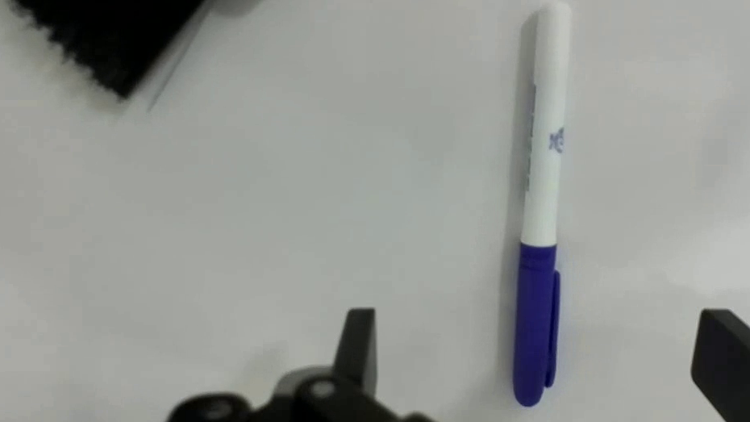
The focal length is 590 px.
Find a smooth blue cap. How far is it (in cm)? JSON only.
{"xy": [532, 357], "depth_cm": 21.9}
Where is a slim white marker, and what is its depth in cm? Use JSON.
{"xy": [547, 148], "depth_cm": 19.6}
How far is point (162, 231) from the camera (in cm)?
20.6
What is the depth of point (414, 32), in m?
0.19
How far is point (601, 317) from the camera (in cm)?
22.3
